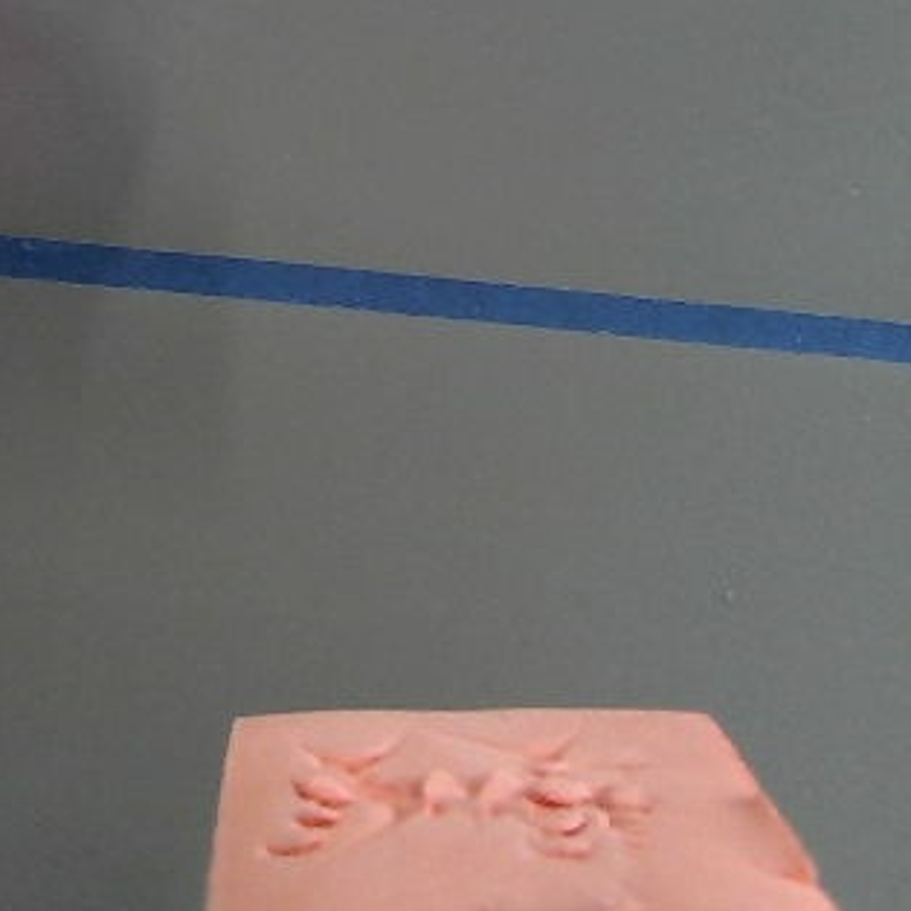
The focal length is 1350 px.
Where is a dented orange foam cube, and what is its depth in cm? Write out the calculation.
Location: (390, 837)
Endpoints: (216, 838), (796, 838)
Apparent size = 796 − 216 = 580 px
True size ≈ 5.9 cm
Distance = focal length × true size / apparent size = 1350 × 5.9 / 580 = 13.7 cm
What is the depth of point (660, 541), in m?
0.33
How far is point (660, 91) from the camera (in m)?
0.33
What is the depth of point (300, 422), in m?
0.33
